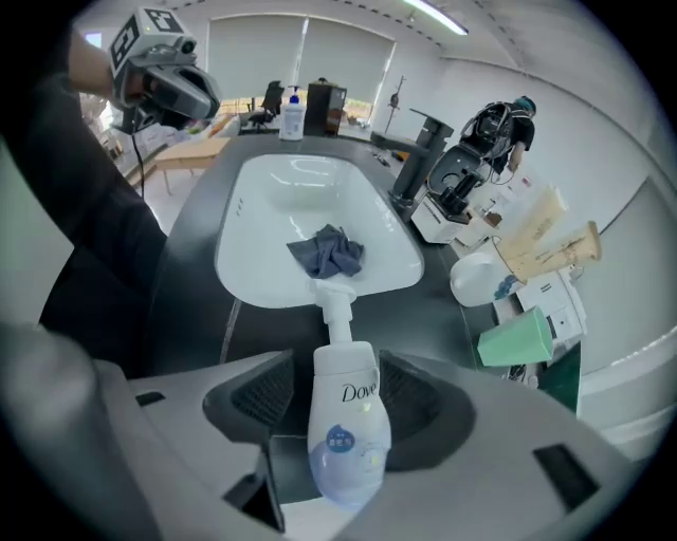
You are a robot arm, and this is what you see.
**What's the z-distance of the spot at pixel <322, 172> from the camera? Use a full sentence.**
The depth of the spot at pixel <322, 172> is 16.9 inches.

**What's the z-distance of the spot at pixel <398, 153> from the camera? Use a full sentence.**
The depth of the spot at pixel <398, 153> is 112.2 inches.

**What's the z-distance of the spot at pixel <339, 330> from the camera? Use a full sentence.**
The depth of the spot at pixel <339, 330> is 4.5 inches.

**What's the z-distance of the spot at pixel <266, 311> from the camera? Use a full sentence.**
The depth of the spot at pixel <266, 311> is 5.8 inches.

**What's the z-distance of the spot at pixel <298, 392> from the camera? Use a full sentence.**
The depth of the spot at pixel <298, 392> is 4.6 inches.

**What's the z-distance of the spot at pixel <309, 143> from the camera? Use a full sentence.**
The depth of the spot at pixel <309, 143> is 17.0 inches.

